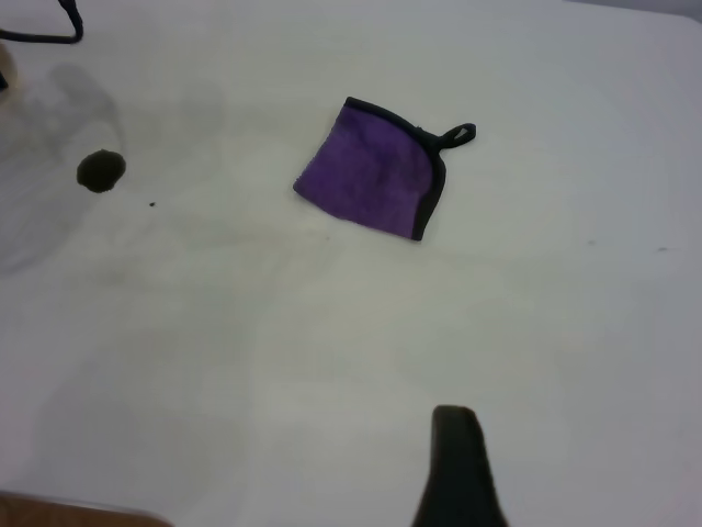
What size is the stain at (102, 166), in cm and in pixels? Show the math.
True span ≈ 4.1 cm
Endpoints: (87, 188), (113, 153)
Span in the image = √((113 − 87)² + (188 − 153)²) = 44 px
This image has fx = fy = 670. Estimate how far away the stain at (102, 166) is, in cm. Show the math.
Depth = focal length × true span / span in the image = 670 × 4.1 / 44 = 62.4 cm
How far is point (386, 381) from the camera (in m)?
0.50
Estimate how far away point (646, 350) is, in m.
0.52
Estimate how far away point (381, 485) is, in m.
0.46
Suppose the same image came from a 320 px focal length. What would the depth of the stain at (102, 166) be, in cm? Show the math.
Depth = focal length × true span / span in the image = 320 × 4.1 / 44 = 29.8 cm
